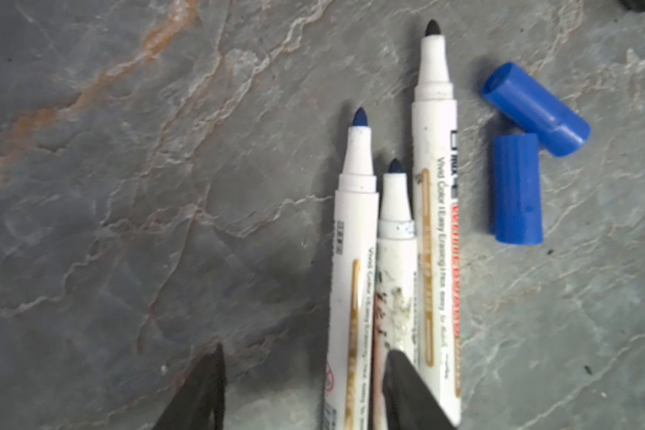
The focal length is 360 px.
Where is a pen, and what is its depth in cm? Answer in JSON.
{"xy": [350, 317], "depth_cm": 10.9}
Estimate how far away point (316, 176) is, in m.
0.119
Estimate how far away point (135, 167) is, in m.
0.111
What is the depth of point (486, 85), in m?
0.122
